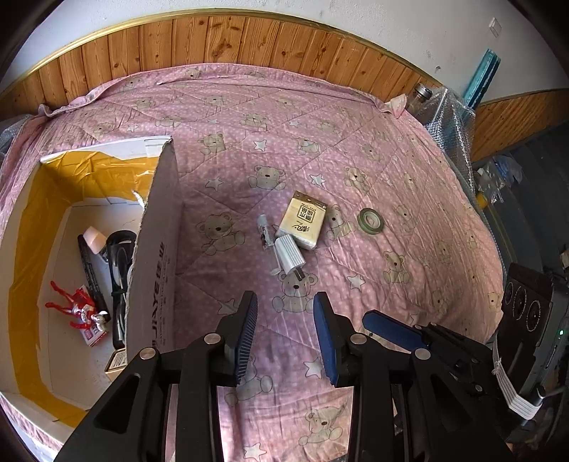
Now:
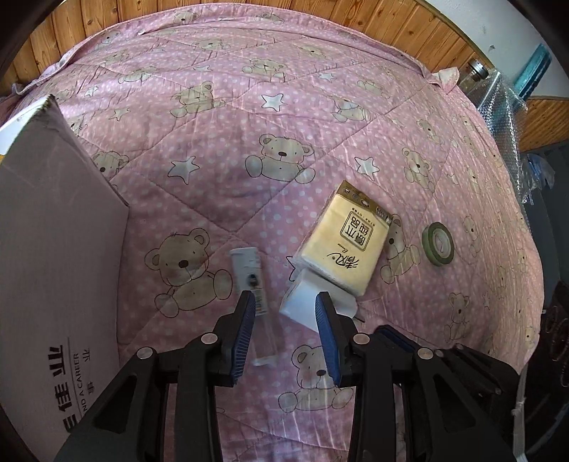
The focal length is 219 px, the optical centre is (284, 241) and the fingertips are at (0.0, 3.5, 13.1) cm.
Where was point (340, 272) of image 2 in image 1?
[300, 234]
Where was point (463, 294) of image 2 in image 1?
[398, 253]
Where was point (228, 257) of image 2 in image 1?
[242, 225]
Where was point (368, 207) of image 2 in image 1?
[311, 202]
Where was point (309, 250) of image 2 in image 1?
[282, 224]
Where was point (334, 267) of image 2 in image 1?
[296, 231]
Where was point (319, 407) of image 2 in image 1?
[298, 310]
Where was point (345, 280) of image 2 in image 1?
[303, 237]
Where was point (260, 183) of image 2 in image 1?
[256, 190]
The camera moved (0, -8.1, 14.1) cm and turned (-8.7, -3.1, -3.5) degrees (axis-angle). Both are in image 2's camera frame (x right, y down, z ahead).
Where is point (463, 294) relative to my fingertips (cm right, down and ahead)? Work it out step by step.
In image 1: (398, 253)
Lens distortion: too large to triangulate
Depth ≈ 19.1 cm
Right of the camera ≈ 21.5 cm
Down from the camera ≈ 6.5 cm
Offset = (right, down, depth) - fingertips = (21.5, 6.5, 19.1) - (0.0, 3.5, 13.1) = (21.5, 3.0, 6.0) cm
Between the fingers? no
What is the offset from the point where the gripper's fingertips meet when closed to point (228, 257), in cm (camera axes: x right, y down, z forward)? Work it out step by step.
In image 1: (242, 225)
Lens distortion: small
With the camera's turn undone = (242, 225) rotated by (8.7, 3.1, 3.5) degrees = (255, 189)
Disparity in y = 189 - 257 = -68 px
Pixels from centre = 189 - 241 = -52 px
Depth = (focal length · move down - pixels from centre · move ahead) / disparity = (219 · (-8.1) - (-52) · 14.1) / (-68) = (-1773.9 - (-733.2)) / (-68) = -1040.7 / (-68) = 15.3 cm
Right of the camera = (x - centre x) · depth / focal length = (228 - 284) · 15.3 / 219 = -3.9 cm
Down from the camera = (y - centre y) · depth / focal length = (257 - 241) · 15.3 / 219 = 1.1 cm
Offset = (right, down, depth) - fingertips = (-3.9, 1.1, 15.3) - (0.0, 3.5, 13.1) = (-3.9, -2.4, 2.2) cm
Between the fingers? no
